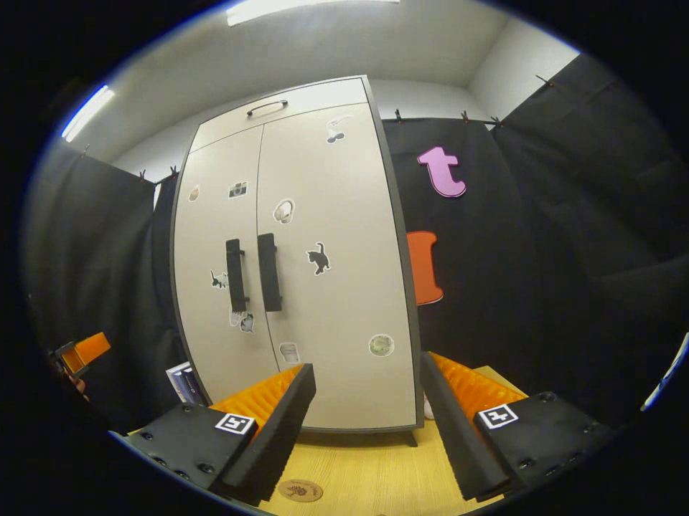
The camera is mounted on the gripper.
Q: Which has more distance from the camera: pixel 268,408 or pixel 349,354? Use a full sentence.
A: Between pixel 349,354 and pixel 268,408, the more distant from the lens is pixel 349,354.
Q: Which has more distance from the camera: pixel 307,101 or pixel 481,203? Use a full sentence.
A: Between pixel 481,203 and pixel 307,101, the more distant from the lens is pixel 481,203.
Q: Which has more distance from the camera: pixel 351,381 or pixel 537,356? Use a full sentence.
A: Between pixel 537,356 and pixel 351,381, the more distant from the lens is pixel 537,356.
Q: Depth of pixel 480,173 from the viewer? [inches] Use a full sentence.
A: Pixel 480,173 has a depth from the camera of 32.5 inches.
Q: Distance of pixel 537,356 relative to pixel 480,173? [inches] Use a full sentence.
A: The direct distance between pixel 480,173 and pixel 537,356 works out to 39.0 inches.
